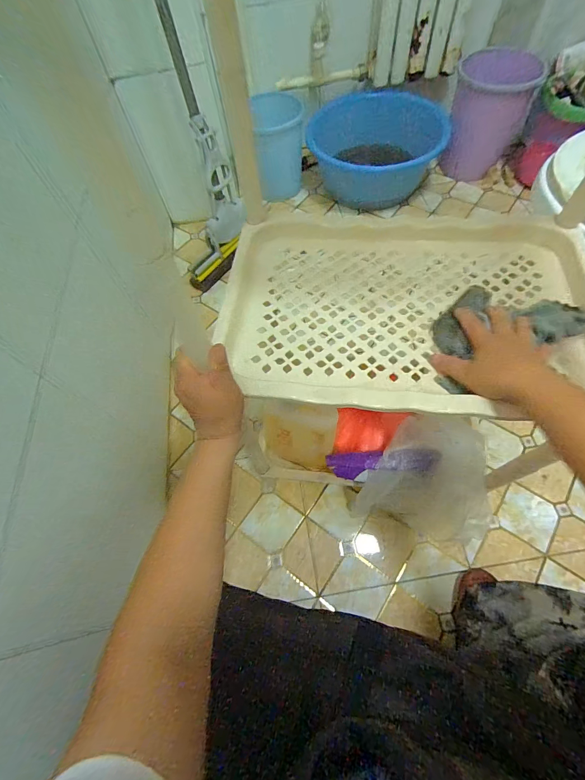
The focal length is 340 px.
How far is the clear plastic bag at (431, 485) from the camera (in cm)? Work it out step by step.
Edges: (350, 507), (489, 507)
Actual span ≈ 25.5 cm
Apparent span = 489 - 350 = 139 px
Distance from the camera = focal length · actual span / apparent span = 340 · 25.5 / 139 = 62.4 cm
